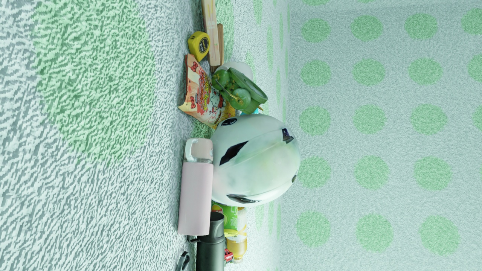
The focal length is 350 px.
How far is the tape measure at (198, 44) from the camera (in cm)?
76.8
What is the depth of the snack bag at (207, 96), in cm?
80.6
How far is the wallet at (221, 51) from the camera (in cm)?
93.2
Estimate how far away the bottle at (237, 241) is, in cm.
107.8
